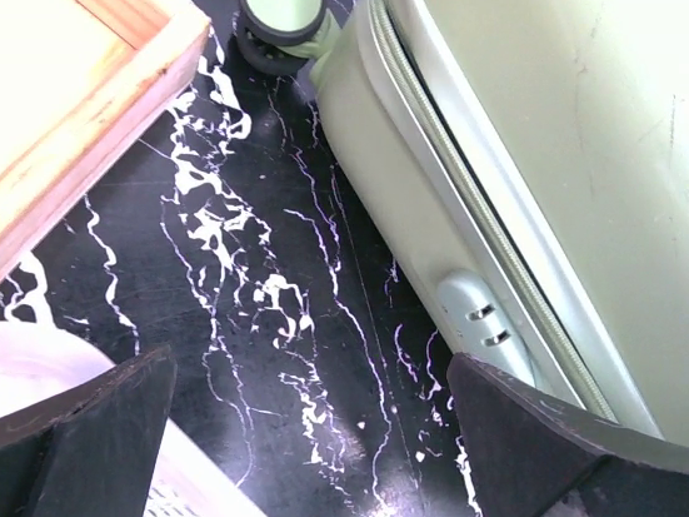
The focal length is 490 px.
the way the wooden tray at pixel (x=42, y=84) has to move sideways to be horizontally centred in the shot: right.
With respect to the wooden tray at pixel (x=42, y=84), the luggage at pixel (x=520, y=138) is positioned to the right in the frame.
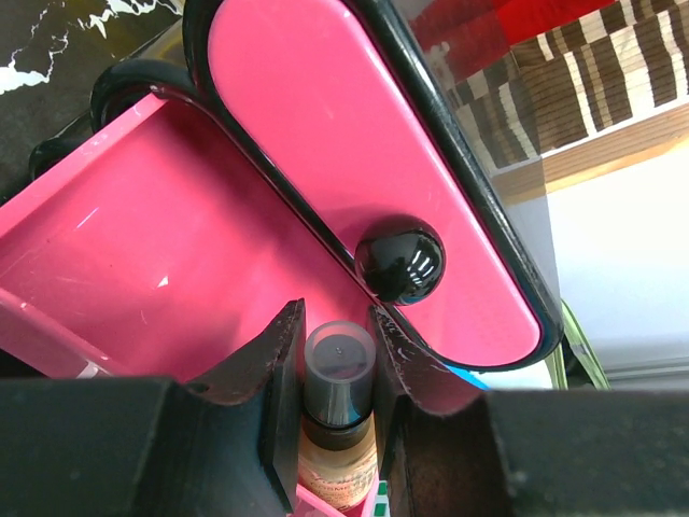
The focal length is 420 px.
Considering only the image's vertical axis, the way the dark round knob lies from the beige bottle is up.
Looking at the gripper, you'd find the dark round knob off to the right in this shot.
